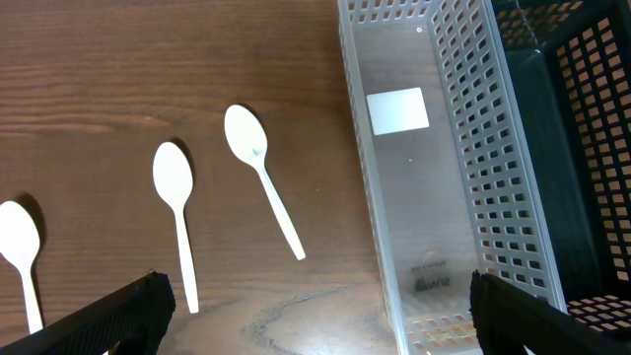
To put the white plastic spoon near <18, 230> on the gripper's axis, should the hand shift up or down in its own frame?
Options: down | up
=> down
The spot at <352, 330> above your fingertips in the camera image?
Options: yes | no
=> no
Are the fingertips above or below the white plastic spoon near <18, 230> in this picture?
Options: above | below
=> below
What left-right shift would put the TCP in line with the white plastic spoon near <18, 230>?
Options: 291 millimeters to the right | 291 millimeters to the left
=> 291 millimeters to the left
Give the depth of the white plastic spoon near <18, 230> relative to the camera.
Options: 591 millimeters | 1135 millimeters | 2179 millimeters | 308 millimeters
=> 308 millimeters
